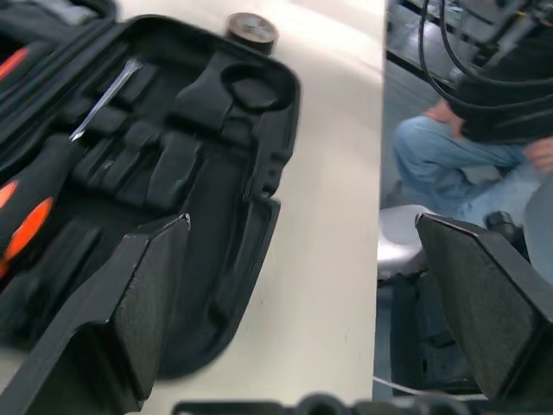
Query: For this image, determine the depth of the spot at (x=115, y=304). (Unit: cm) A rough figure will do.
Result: Looks like 6 cm.
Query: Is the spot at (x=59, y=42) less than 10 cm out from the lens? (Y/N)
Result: N
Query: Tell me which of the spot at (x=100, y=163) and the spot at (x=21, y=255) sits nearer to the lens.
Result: The spot at (x=21, y=255) is the nearer one.
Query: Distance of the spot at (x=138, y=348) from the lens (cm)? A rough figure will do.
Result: Roughly 7 cm from the viewpoint.
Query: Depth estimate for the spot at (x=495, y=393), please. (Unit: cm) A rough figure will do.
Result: Close to 7 cm.
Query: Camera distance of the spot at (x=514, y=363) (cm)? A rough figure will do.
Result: I'd estimate 6 cm.
